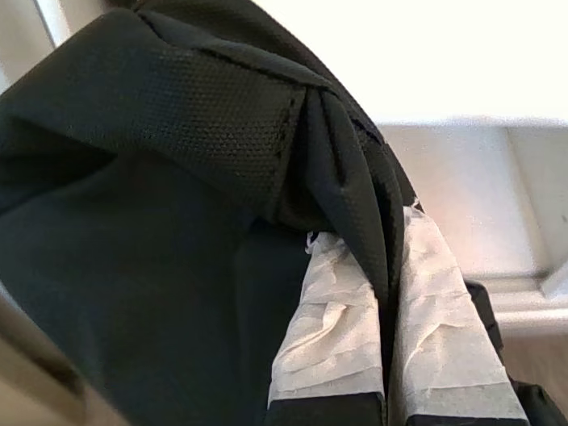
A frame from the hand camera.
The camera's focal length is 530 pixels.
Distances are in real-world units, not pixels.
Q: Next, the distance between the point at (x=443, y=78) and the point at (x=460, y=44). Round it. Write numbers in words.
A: Eight centimetres.
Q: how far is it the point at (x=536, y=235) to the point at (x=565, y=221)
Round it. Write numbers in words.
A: Eleven centimetres.
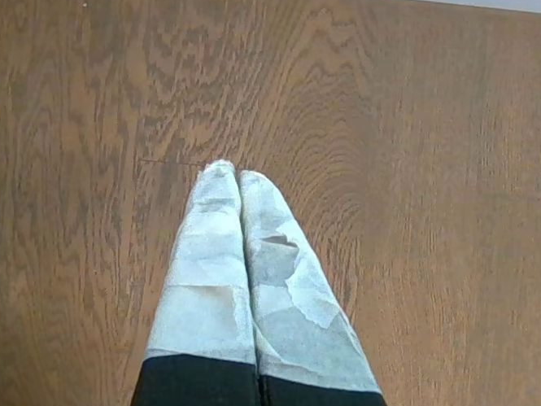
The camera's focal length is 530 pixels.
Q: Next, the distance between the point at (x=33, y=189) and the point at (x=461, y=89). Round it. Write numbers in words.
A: Fifty-two centimetres.
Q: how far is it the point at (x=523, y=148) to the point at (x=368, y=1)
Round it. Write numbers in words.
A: Twenty-five centimetres.
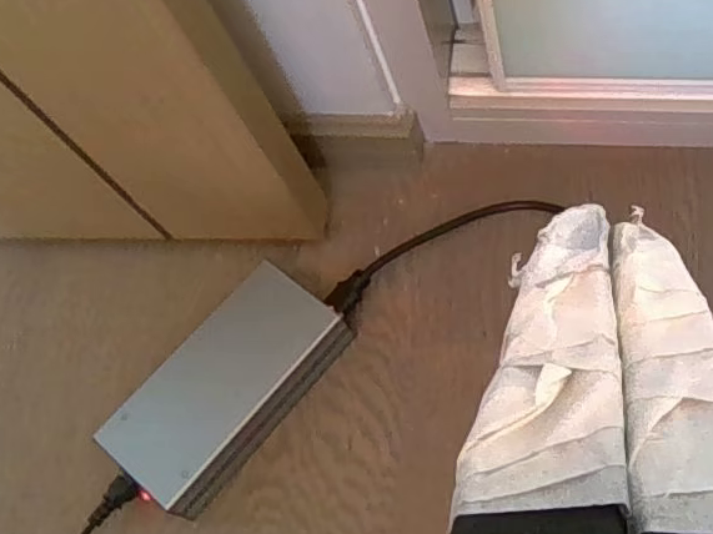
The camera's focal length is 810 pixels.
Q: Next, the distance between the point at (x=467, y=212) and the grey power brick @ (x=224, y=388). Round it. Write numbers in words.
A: Twenty-nine centimetres.
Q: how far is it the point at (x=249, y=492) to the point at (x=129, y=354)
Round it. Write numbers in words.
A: Nineteen centimetres.
